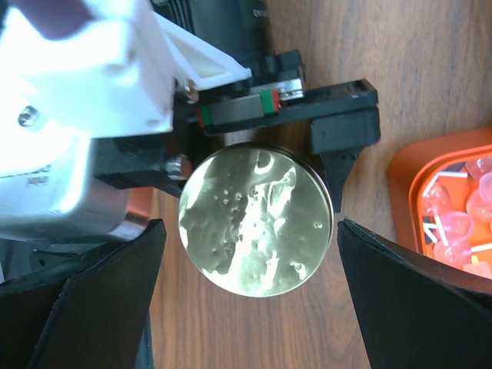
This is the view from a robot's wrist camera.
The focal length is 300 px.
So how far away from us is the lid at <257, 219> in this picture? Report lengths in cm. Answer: 15.5
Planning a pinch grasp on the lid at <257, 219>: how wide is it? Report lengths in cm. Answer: 8.1
